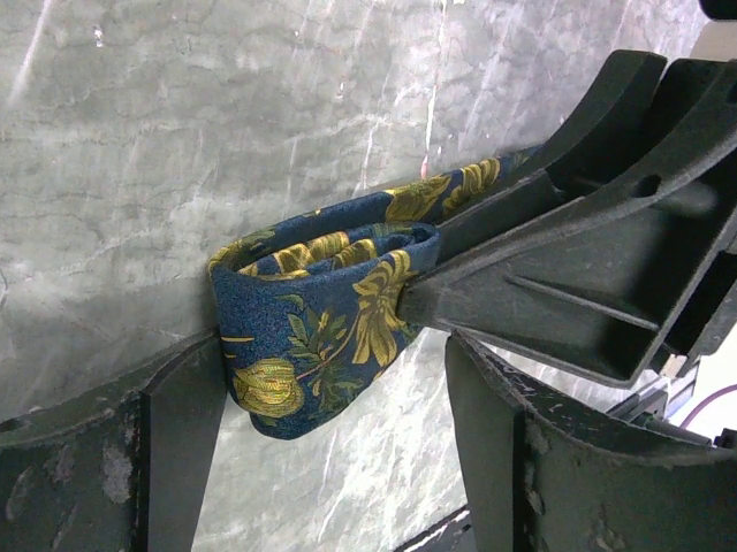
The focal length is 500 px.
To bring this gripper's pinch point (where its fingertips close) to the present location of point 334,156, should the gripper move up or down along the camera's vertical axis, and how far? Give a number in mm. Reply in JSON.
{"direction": "up", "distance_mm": 59}

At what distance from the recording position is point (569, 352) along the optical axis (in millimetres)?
166

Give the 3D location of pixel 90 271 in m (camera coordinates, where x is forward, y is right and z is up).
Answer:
(0.122, -0.070, 0.001)

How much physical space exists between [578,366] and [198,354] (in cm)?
11.8

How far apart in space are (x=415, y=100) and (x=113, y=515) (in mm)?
168

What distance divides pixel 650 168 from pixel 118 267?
15.0cm

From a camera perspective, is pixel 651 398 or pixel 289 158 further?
pixel 651 398

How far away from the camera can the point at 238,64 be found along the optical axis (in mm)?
139

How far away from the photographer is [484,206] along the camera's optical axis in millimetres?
182

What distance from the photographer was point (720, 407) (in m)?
0.693

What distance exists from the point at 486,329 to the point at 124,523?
11.7 cm

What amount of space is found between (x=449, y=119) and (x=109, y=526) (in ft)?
0.612

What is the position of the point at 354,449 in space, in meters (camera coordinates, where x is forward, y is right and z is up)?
(0.209, -0.006, -0.073)

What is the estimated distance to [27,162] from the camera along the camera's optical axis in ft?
0.356

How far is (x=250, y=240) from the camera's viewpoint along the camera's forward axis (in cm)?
15.0

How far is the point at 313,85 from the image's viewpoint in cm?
15.9

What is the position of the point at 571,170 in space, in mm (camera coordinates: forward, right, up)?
(182, 74, 38)

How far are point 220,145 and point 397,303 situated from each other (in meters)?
0.071

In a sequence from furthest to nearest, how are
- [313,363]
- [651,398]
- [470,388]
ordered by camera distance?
[651,398]
[313,363]
[470,388]

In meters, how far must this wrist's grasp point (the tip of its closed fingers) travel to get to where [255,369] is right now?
0.027

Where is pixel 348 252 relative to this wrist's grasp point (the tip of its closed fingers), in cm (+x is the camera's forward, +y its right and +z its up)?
(0.3, 0.3, 2.6)

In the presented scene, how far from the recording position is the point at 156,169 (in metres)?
0.129

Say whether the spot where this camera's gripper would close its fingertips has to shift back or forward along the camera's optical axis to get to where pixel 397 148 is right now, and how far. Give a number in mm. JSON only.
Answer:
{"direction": "forward", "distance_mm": 43}

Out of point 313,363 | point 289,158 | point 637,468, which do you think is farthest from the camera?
point 289,158

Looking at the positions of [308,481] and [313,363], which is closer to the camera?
[313,363]

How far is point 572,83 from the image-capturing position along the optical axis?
28.2cm
